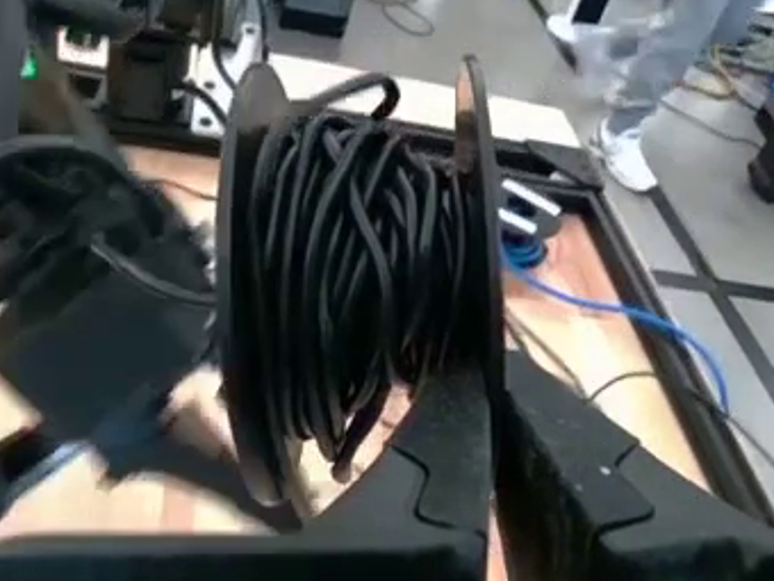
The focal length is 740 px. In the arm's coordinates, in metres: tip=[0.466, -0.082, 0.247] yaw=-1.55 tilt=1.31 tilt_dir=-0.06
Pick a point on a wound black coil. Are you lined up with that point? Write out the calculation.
Wound black coil: pixel (351, 295)
Spot straight below the gripper: (487, 389)
Offset right in the picture ≈ -0.023 m
Offset up in the picture ≈ 0.011 m
Picture right, in the arm's axes = (cos(yaw), sin(yaw)) = (cos(-1.55), sin(-1.55)) = (0.021, -1.000)
Picture up, in the arm's axes = (-sin(yaw), cos(yaw)) = (1.000, 0.021)
Move = offset right · picture right + offset up · picture up = -0.023 · (0.021, -1.000) + 0.011 · (1.000, 0.021) = (0.011, 0.023) m
Goal = tip + move = (0.466, -0.082) + (0.011, 0.023) = (0.477, -0.059) m
Length of the move = √(0.011² + 0.023²) = 0.025 m
Lined up (within 0.02 m)? 0.025 ≥ 0.02, so no
